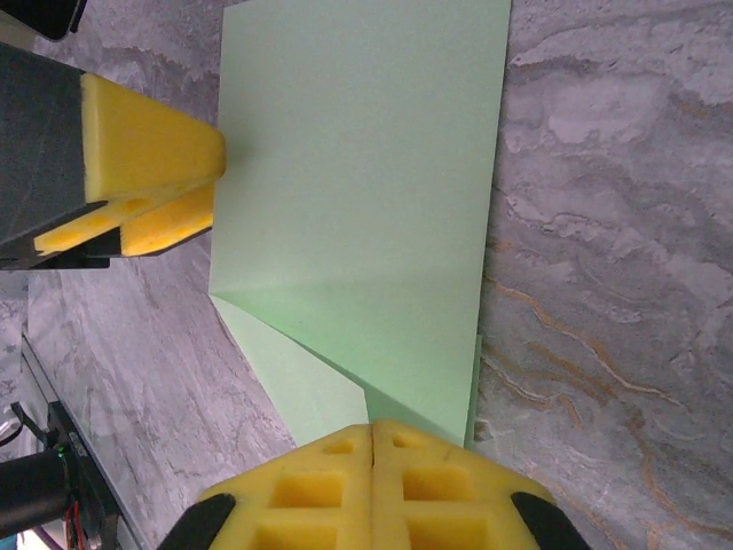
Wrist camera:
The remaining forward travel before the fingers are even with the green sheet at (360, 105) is 0.09 m.
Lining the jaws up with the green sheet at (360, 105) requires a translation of 0.00 m left and 0.06 m up.
